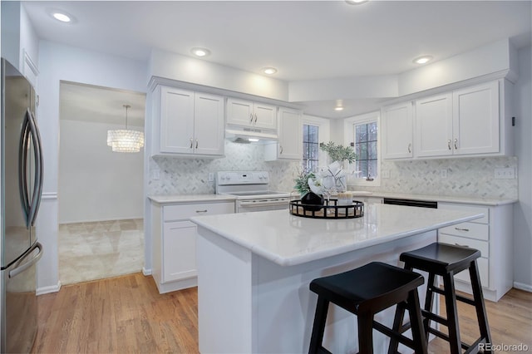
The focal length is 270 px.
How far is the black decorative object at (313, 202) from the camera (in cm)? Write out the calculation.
Opposite edges: (300, 201), (324, 201)
Real span ≈ 14.9 cm
Apparent span = 324 - 300 = 24 px
Distance from the camera = focal length × real span / apparent span = 270 × 14.9 / 24 = 167.6 cm
